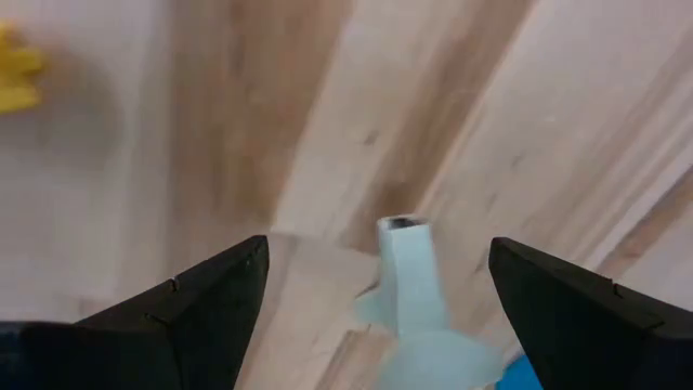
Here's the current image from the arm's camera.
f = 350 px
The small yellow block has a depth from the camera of 0.079 m.
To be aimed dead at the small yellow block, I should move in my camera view up.
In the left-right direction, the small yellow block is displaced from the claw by 0.085 m to the left.
